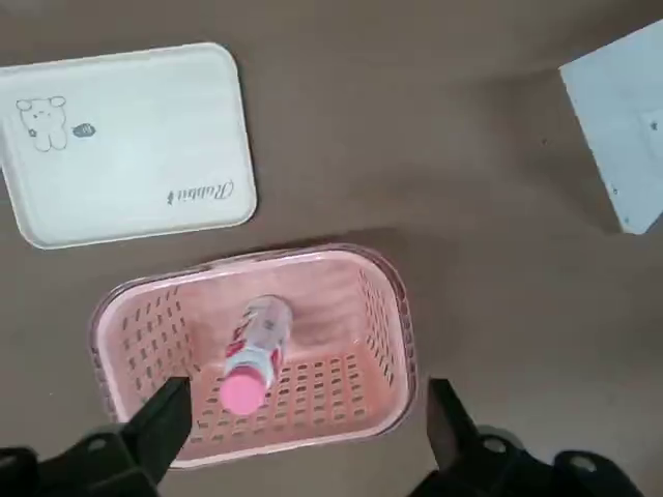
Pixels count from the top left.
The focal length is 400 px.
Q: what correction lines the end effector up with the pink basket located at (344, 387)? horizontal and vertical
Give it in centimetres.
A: 1.6 cm to the right; 14.7 cm down
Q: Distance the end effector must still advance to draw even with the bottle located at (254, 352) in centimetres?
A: 21.5 cm
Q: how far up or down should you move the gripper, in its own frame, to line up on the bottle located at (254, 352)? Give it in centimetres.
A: 7.0 cm down
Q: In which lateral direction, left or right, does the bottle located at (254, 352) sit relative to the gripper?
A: left
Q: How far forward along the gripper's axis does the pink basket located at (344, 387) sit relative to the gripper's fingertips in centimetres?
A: 30.3 cm
